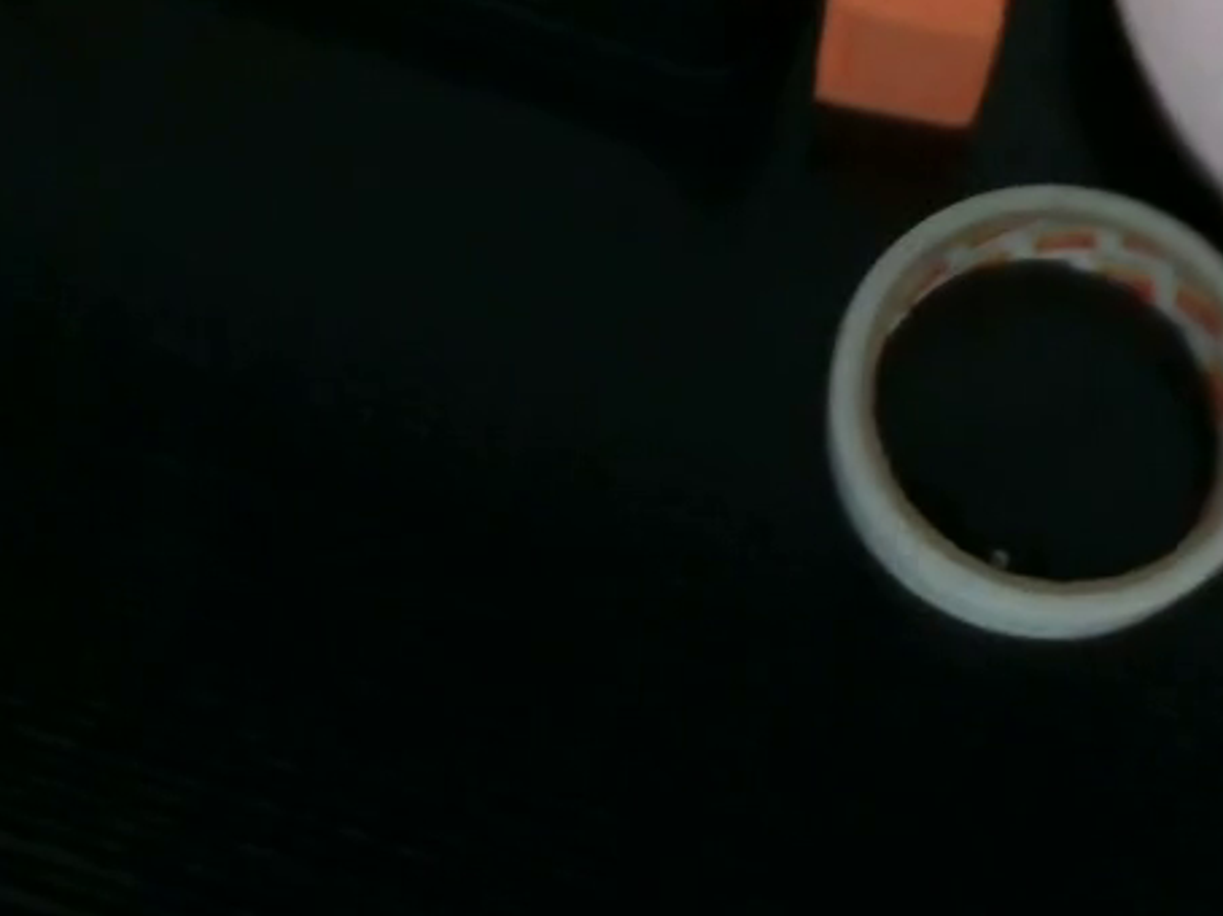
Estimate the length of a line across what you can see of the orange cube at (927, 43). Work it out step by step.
Physical size ~ 3.6 cm
Edge pixels: (825, 29), (995, 53)
Size in pixels = sqrt((995 - 825)**2 + (53 - 29)**2) = 172 px
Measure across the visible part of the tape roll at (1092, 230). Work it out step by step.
Physical size ~ 9.9 cm
Edge pixels: (1058, 187), (1058, 637)
Size in pixels = 637 - 187 = 450 px
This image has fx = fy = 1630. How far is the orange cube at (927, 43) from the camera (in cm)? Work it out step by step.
Depth = focal length * physical size / size in pixels = 1630 * 3.6 / 172 = 34.1 cm
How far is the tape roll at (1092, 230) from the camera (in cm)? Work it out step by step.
Depth = focal length * physical size / size in pixels = 1630 * 9.9 / 450 = 35.9 cm
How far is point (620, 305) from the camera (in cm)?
35.6
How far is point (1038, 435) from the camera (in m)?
0.358
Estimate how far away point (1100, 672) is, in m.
0.345
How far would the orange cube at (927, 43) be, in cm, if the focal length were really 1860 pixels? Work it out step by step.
Depth = focal length * physical size / size in pixels = 1860 * 3.6 / 172 = 38.9 cm
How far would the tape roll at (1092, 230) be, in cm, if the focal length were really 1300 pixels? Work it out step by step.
Depth = focal length * physical size / size in pixels = 1300 * 9.9 / 450 = 28.6 cm
